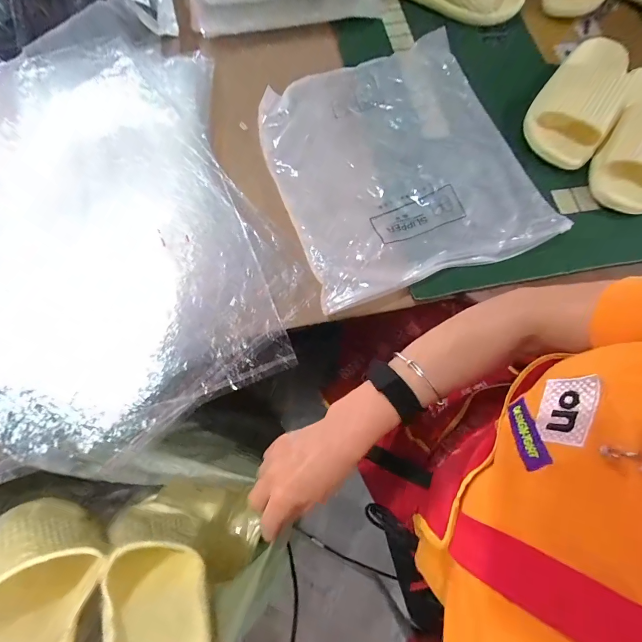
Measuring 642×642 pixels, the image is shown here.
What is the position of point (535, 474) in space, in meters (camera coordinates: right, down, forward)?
(0.121, 0.087, 0.190)

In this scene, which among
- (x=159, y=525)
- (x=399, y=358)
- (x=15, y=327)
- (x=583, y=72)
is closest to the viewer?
(x=399, y=358)

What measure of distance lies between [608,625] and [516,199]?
0.465m

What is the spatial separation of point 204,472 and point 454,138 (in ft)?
1.858

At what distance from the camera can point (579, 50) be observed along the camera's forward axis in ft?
1.850

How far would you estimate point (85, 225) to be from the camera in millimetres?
406

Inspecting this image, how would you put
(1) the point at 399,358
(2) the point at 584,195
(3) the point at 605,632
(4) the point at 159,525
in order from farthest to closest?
(2) the point at 584,195, (4) the point at 159,525, (1) the point at 399,358, (3) the point at 605,632

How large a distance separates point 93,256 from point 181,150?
178mm

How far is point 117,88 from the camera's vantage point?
0.462m

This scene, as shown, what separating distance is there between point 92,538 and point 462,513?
39.6 centimetres

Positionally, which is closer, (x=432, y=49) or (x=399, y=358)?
(x=399, y=358)

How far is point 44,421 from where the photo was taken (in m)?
0.330

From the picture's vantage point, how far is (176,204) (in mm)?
421

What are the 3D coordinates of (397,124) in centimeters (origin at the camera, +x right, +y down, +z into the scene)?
(11.8, -30.5, 52.3)

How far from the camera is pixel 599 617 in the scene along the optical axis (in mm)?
131

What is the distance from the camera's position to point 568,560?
14.8 centimetres

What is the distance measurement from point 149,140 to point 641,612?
581 millimetres

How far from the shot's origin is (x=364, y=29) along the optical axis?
0.630m

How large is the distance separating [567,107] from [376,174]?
1.725ft

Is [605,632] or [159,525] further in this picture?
[159,525]

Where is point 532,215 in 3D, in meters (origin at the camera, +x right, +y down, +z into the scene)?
(0.282, -0.141, 0.451)

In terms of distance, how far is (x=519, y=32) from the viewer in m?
0.605

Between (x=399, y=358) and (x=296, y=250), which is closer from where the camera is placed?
(x=399, y=358)
